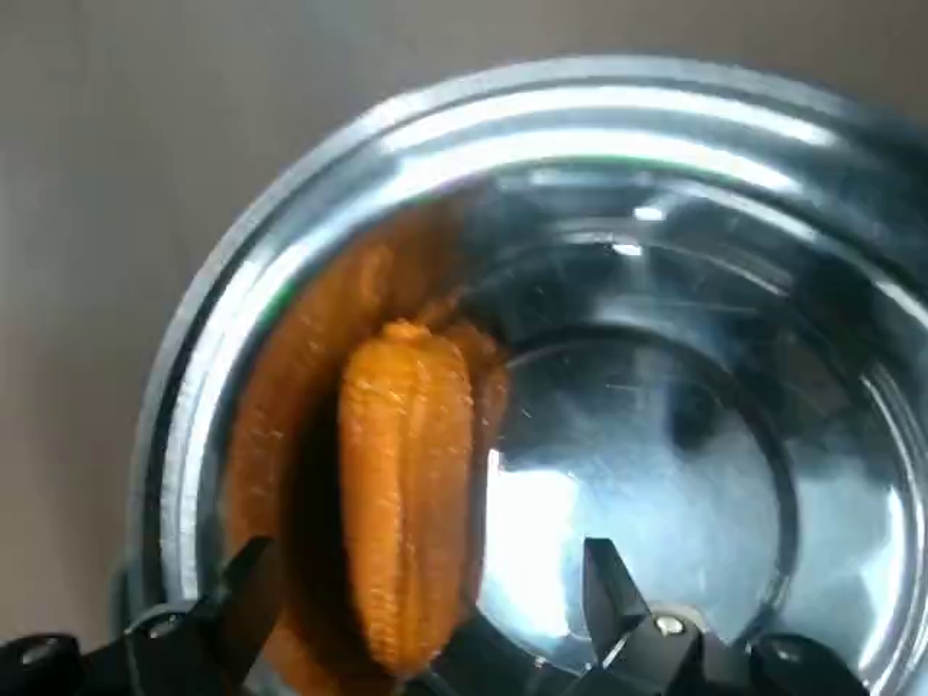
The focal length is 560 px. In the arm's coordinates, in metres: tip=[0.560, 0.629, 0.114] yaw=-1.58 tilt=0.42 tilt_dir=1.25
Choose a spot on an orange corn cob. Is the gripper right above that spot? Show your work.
Orange corn cob: pixel (405, 479)
Going straight down, the gripper lands at: (522, 485)
Offset right in the image ~ -0.024 m
Offset up in the image ~ 0.012 m
Image right, in the arm's axes = (cos(yaw), sin(yaw)) = (cos(-1.58), sin(-1.58)) = (-0.009, -1.000)
Image up, in the arm's axes = (-sin(yaw), cos(yaw)) = (1.000, -0.009)
Move = offset right * image right + offset up * image up = -0.024 * (-0.009, -1.000) + 0.012 * (1.000, -0.009) = (0.012, 0.024) m
Target = tip + move = (0.560, 0.629) + (0.012, 0.024) = (0.572, 0.653) m
Length of the move = sqrt(0.012**2 + 0.024**2) = 0.027 m
Lined up (within 0.02 m)? 0.027 >= 0.02, so no
